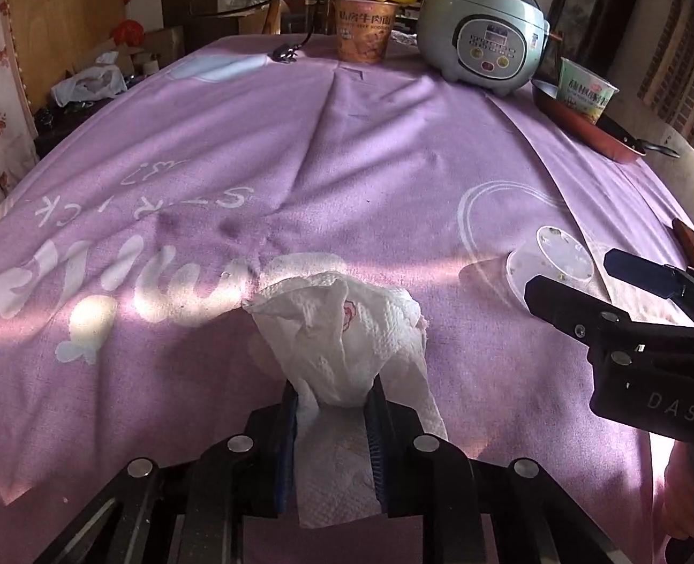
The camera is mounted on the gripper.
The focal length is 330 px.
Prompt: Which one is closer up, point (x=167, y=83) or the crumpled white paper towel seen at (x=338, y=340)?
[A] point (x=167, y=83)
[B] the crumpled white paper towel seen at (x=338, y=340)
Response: [B] the crumpled white paper towel seen at (x=338, y=340)

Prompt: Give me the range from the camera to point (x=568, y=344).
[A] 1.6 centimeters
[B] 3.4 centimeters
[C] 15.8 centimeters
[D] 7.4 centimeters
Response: [C] 15.8 centimeters

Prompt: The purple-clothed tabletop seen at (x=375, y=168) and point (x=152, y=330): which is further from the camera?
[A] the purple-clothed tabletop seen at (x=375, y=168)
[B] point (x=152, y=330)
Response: [A] the purple-clothed tabletop seen at (x=375, y=168)

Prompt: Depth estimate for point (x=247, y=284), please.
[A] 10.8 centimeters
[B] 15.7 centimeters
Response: [B] 15.7 centimeters

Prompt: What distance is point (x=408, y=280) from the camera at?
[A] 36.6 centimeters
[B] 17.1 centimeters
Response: [B] 17.1 centimeters

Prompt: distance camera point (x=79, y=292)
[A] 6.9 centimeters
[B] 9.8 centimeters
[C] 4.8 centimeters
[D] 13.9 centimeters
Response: [D] 13.9 centimeters

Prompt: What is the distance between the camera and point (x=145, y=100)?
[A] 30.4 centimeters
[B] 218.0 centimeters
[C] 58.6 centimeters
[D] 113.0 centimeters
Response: [A] 30.4 centimeters

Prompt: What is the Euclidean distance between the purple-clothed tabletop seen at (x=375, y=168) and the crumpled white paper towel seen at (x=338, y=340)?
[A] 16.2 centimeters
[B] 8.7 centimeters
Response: [A] 16.2 centimeters

